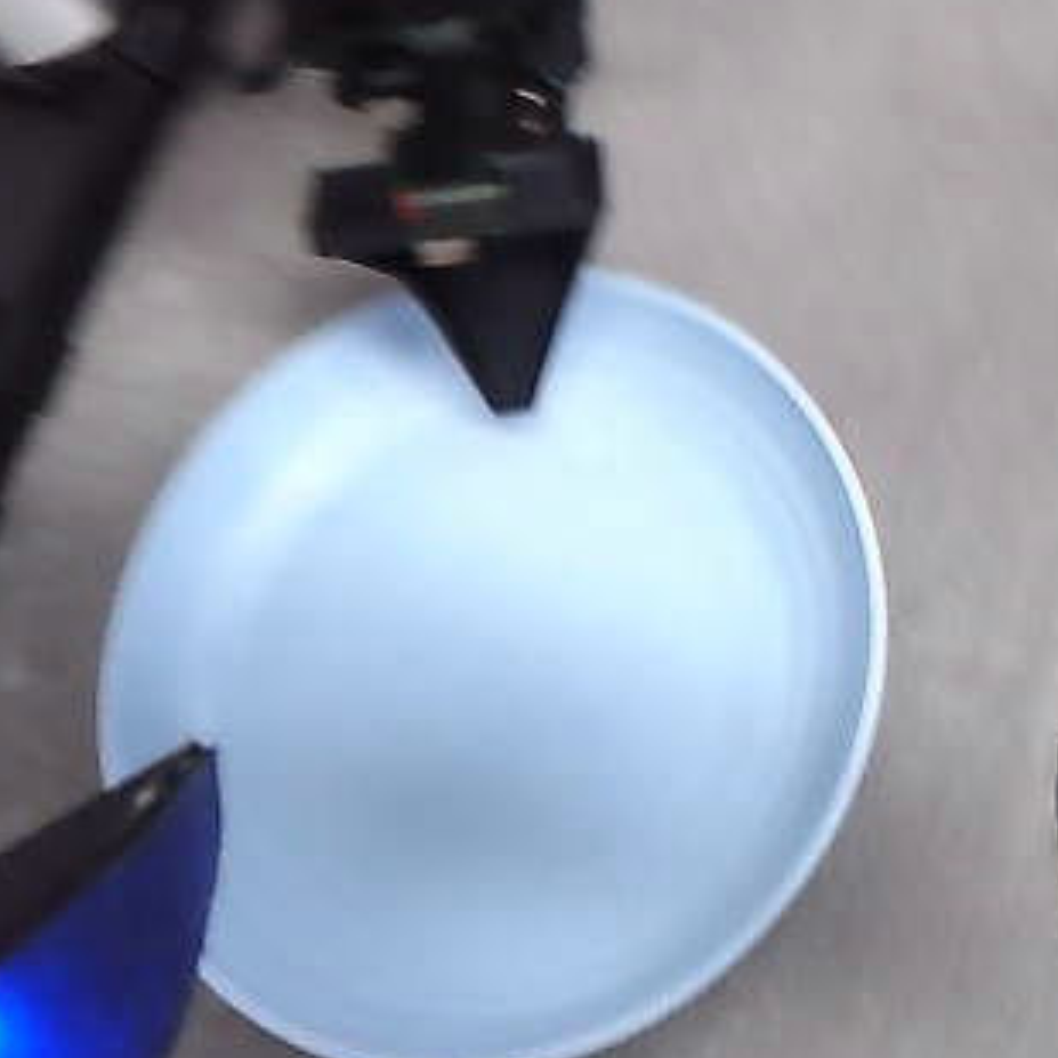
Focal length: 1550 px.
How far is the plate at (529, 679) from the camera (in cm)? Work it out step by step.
Physical size ≈ 19.8 cm
Edge pixels: (336, 319), (667, 1015)
Size in the image = √((667 - 336)² + (1015 - 319)²) = 771 px
Distance from the camera = focal length × physical size / size in the image = 1550 × 19.8 / 771 = 39.8 cm
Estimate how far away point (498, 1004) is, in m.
0.357
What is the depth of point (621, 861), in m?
0.366
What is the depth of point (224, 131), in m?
0.491
